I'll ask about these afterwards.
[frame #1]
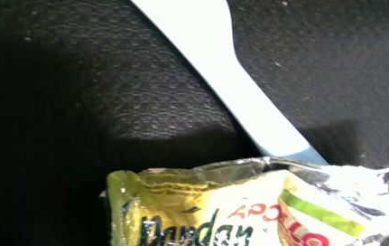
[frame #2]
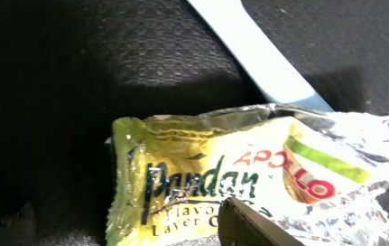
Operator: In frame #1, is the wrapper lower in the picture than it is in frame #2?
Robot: Yes
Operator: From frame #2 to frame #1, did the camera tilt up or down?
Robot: Up
